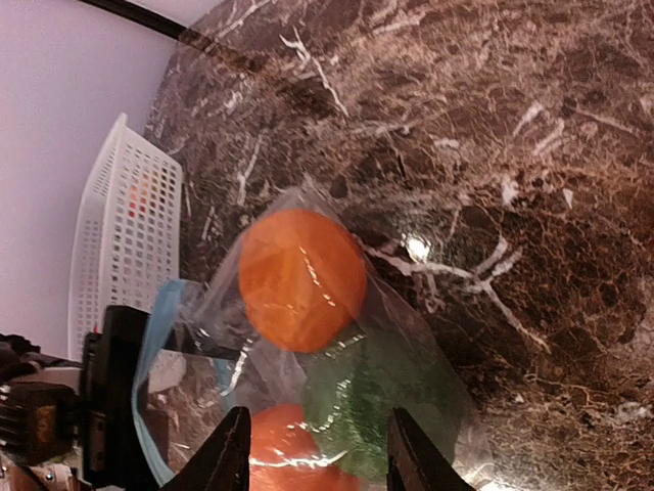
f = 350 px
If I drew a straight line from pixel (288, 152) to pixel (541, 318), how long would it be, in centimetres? From pixel (288, 152) to pixel (541, 318) it is 22.3 centimetres.
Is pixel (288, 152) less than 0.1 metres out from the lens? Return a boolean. false
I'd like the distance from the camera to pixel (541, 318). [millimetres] The depth of pixel (541, 318) is 135 millimetres.
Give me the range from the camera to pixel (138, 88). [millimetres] From the lens, pixel (138, 88) is about 675 millimetres away.
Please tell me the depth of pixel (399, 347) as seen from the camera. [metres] The distance between the lens and pixel (399, 347) is 0.166 metres.
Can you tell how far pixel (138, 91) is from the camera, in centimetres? From where the picture was taken, pixel (138, 91) is about 67.8 centimetres away.
